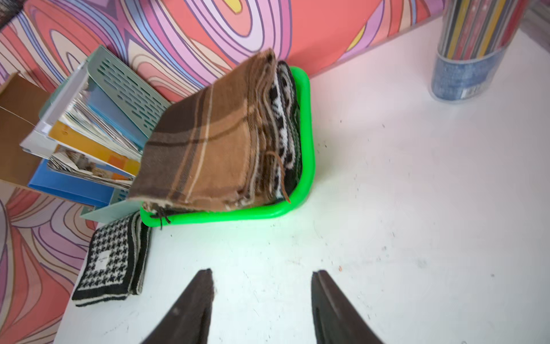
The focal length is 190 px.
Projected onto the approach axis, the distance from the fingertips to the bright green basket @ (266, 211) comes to 5.7 inches.
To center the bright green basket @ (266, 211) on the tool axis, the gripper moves 0.1 inches to the left and 2.8 inches down.
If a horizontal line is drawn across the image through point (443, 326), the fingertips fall above it.
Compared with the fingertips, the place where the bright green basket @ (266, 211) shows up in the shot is higher.
